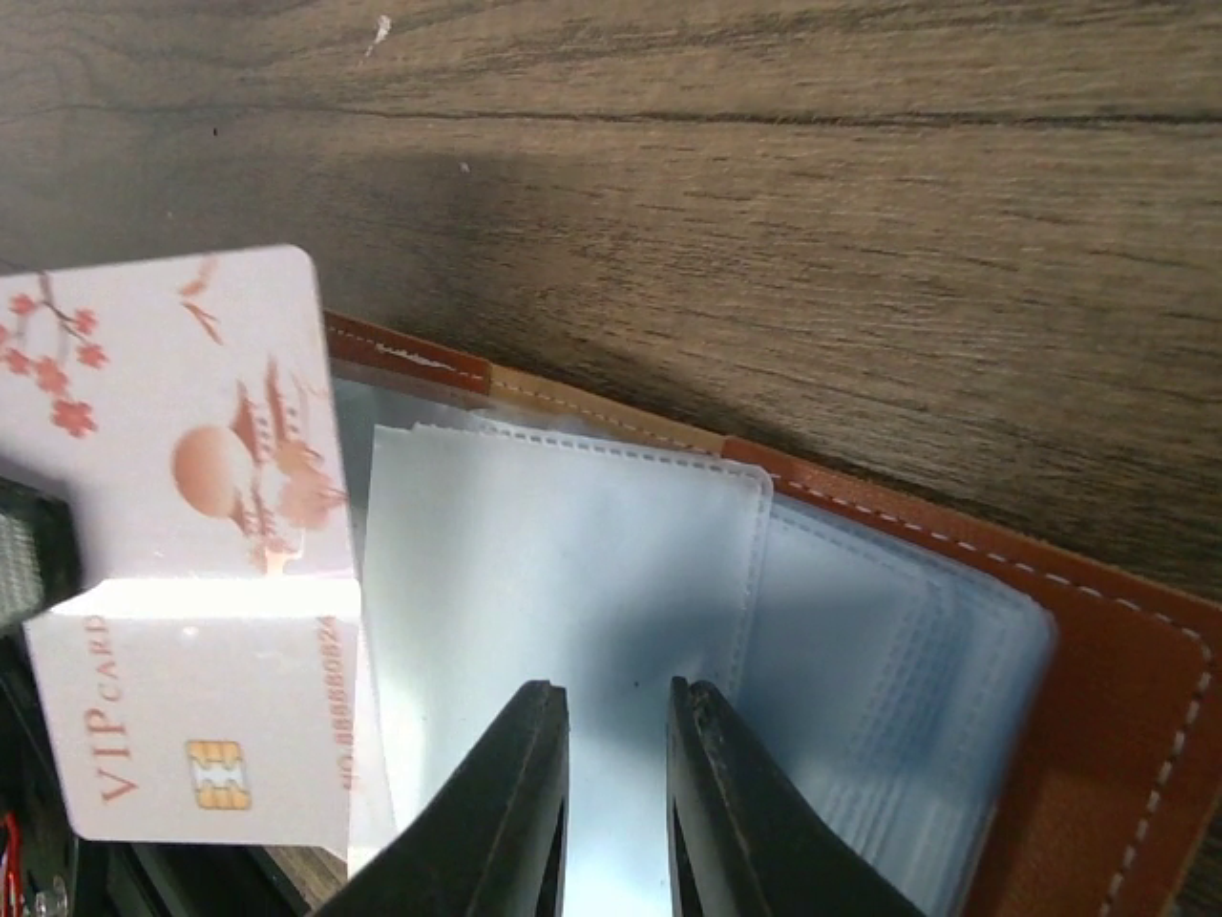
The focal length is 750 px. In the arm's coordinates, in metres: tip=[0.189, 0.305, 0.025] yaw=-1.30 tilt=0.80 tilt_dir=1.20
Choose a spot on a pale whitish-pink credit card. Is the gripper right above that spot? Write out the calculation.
Pale whitish-pink credit card: pixel (167, 383)
Spot straight below the gripper: (648, 715)
Offset right in the picture ≈ -0.049 m
Offset up in the picture ≈ 0.045 m
Picture right, in the arm's axes = (cos(yaw), sin(yaw)) = (cos(-1.30), sin(-1.30)) = (0.267, -0.964)
Picture up, in the arm's axes = (-sin(yaw), cos(yaw)) = (0.964, 0.267)
Move = offset right × picture right + offset up × picture up = -0.049 × (0.267, -0.964) + 0.045 × (0.964, 0.267) = (0.030, 0.059) m
Target = tip + move = (0.189, 0.305) + (0.030, 0.059) = (0.219, 0.364) m
Length of the move = √(0.030² + 0.059²) = 0.066 m
Lined up (within 0.02 m)? 0.066 ≥ 0.02, so no
